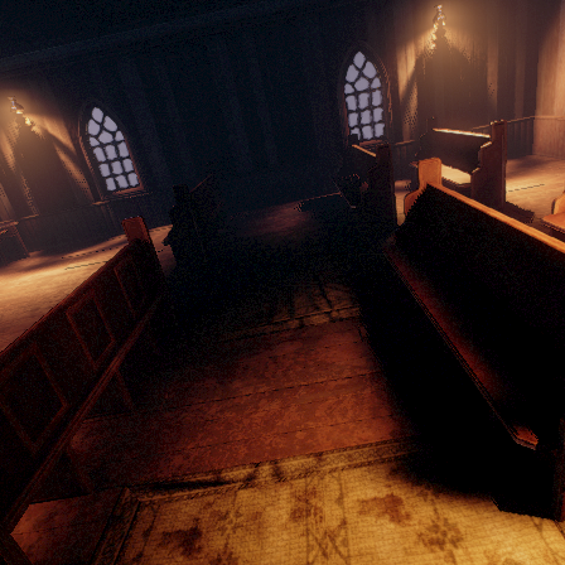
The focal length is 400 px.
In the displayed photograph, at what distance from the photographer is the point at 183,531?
7.35 ft

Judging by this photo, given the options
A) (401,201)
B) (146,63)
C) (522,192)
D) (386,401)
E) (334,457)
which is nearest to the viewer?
(334,457)

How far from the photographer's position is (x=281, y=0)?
27.9 ft

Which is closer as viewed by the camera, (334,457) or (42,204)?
(334,457)

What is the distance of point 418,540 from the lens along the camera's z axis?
1.90 meters

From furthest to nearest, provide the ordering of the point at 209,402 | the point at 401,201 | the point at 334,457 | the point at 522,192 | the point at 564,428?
the point at 401,201 → the point at 522,192 → the point at 209,402 → the point at 334,457 → the point at 564,428

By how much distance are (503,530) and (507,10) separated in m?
10.4

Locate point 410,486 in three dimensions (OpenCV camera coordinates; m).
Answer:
(0.71, 1.13, 2.18)

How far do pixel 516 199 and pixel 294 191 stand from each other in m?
5.02

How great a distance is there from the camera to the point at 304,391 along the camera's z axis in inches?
126

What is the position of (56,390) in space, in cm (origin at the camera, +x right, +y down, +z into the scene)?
(-142, 68, 259)

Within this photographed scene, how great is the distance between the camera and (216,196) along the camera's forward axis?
339 inches

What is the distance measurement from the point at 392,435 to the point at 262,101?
335 inches

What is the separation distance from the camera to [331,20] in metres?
8.69

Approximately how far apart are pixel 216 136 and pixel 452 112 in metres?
5.51

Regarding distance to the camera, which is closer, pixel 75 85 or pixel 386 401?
pixel 386 401

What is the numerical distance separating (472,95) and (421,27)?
1.86m

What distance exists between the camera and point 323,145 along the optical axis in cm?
964

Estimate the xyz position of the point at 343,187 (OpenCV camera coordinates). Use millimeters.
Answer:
(1191, -1817, 7770)

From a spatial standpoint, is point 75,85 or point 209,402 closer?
point 209,402

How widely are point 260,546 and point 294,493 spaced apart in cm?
34

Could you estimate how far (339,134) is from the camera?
954 centimetres

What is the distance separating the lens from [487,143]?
617cm
